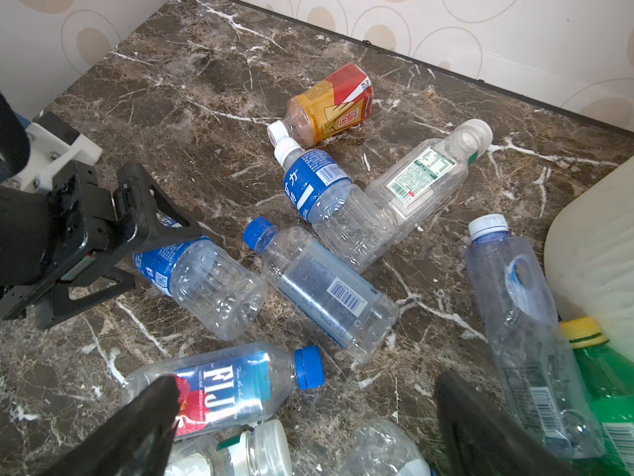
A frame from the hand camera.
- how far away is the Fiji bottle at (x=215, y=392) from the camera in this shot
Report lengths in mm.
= 203
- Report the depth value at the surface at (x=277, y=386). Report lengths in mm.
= 212
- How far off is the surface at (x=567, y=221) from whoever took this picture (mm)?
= 279
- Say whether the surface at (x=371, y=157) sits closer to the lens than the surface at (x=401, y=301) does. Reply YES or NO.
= NO
